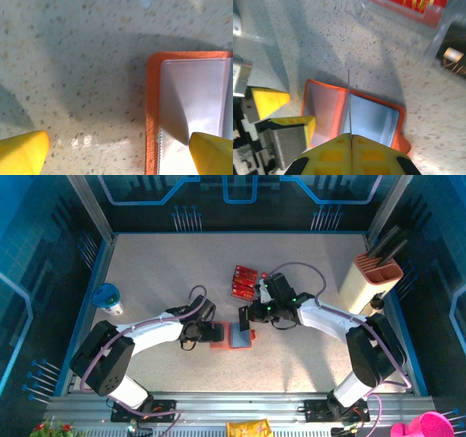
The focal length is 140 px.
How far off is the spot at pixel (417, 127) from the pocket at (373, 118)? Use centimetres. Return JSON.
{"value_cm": 4.8}
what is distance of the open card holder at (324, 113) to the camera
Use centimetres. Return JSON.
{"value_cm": 20.6}
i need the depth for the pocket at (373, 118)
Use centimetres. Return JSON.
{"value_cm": 16.7}
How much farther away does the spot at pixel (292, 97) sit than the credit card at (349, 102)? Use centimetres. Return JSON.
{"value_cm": 9.2}
